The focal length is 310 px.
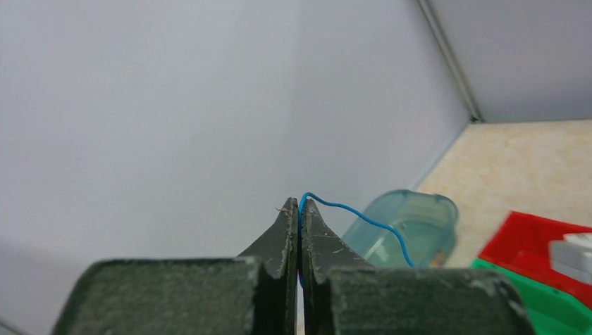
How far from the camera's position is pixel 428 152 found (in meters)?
0.943

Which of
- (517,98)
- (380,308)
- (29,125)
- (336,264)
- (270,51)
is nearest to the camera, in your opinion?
(380,308)

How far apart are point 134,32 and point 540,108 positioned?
103.5cm

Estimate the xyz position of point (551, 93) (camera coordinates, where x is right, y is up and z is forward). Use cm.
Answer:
(68.2, 19.9, 79.2)

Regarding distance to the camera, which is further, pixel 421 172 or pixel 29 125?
pixel 421 172

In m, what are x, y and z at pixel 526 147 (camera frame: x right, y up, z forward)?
(0.588, 0.051, 0.758)

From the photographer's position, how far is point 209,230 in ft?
2.195

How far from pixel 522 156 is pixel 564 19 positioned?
12.51 inches

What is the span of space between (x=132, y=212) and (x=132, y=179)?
6.7 centimetres

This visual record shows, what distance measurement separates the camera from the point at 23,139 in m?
0.522

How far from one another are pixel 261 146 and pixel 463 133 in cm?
67.0

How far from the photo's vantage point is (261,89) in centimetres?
69.2

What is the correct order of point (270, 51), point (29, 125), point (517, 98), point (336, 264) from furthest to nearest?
point (517, 98) → point (270, 51) → point (29, 125) → point (336, 264)

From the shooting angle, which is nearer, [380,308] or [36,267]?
[380,308]

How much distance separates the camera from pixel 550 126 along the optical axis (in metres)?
0.765

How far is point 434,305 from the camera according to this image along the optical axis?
0.101 ft

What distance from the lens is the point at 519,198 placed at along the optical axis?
0.661 m

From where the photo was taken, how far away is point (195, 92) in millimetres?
631

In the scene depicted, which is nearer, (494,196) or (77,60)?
(77,60)

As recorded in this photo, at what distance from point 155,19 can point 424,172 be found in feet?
2.652

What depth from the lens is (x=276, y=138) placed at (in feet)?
2.355

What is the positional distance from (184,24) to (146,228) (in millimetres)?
418

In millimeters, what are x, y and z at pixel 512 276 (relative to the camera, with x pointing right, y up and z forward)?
(344, -174, 472)
